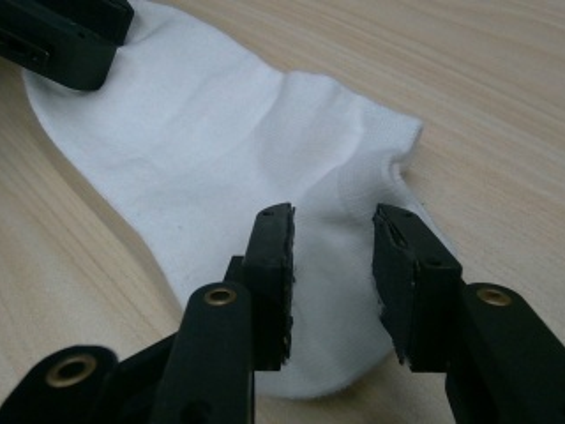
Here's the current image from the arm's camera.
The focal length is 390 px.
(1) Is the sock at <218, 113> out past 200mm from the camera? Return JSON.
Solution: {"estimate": false}
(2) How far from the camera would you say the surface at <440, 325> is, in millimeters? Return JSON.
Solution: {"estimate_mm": 68}
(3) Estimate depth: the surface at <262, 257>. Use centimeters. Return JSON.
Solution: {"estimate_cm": 7.2}
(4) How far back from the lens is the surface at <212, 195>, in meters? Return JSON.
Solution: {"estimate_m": 0.118}
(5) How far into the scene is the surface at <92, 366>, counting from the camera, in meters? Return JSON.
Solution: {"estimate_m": 0.058}
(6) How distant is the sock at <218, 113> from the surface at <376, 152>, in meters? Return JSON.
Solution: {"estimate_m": 0.065}
